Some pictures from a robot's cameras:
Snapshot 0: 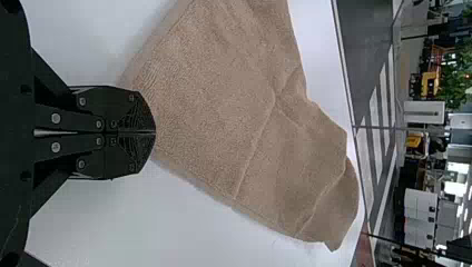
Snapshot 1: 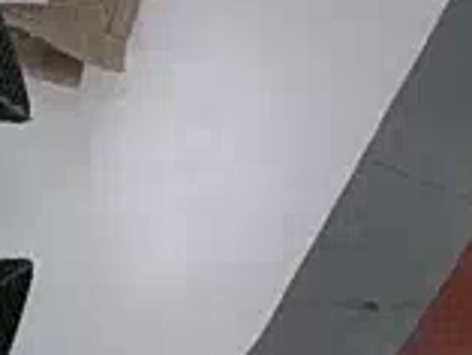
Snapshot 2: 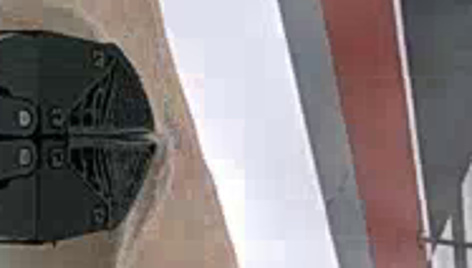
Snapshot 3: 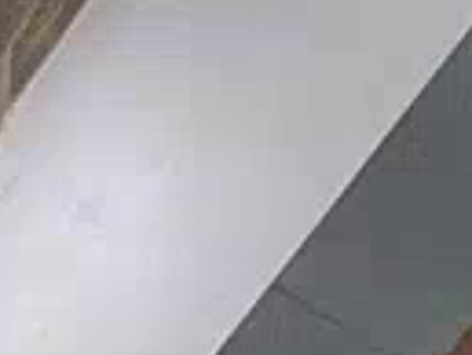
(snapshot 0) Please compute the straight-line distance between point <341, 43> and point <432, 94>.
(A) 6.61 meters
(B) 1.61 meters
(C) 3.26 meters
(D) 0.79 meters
(A) 6.61 meters
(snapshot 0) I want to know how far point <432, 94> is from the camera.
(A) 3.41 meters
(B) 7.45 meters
(B) 7.45 meters
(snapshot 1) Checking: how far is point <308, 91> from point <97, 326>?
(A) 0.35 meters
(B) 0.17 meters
(B) 0.17 meters
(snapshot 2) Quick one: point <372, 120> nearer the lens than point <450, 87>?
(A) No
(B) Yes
(B) Yes
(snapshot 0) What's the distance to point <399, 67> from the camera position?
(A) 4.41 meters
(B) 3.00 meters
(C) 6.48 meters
(C) 6.48 meters
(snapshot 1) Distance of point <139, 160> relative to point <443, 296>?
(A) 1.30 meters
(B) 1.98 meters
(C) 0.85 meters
(B) 1.98 meters
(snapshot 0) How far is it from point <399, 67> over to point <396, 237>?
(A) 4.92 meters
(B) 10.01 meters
(A) 4.92 meters
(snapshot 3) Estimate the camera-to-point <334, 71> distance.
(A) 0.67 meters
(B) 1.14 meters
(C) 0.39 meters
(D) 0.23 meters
(C) 0.39 meters
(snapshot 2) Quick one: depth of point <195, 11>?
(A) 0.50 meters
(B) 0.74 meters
(A) 0.50 meters
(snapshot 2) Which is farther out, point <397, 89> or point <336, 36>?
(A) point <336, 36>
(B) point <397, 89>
(B) point <397, 89>
